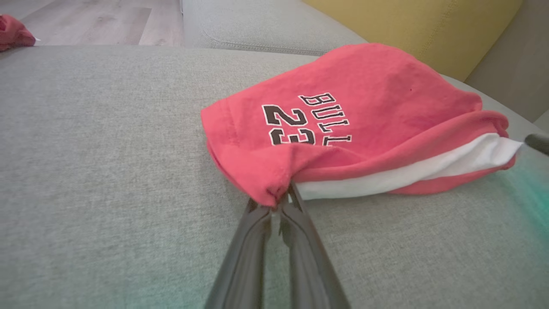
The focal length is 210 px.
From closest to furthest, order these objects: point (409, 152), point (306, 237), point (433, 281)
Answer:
point (306, 237) → point (433, 281) → point (409, 152)

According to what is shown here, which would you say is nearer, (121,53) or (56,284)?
(56,284)

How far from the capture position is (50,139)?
126 millimetres

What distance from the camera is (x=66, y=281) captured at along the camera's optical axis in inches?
3.27

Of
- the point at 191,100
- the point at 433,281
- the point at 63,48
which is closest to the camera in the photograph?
the point at 433,281

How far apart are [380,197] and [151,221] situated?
0.471 ft

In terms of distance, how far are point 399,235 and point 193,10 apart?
81.0cm

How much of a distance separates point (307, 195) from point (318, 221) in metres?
0.02

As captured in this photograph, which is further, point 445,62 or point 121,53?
point 445,62

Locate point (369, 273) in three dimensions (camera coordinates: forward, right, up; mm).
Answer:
(113, 51, -60)

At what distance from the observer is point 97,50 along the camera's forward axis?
22.8 centimetres

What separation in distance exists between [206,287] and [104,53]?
0.898 feet

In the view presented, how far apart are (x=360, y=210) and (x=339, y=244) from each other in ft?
0.10

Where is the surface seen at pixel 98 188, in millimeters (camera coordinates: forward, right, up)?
(111, -97, -13)

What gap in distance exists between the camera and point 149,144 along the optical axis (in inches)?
5.41

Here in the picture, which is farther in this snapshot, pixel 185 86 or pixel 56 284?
pixel 185 86

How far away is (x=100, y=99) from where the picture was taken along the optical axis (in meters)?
0.16

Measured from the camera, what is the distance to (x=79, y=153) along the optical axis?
0.12 meters

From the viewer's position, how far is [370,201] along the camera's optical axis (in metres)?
0.14

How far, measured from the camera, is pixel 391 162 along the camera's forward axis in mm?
140

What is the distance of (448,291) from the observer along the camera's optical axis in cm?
11.7

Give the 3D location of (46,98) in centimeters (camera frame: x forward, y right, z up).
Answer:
(15.1, -17.5, 5.0)

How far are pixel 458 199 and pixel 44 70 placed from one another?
377mm
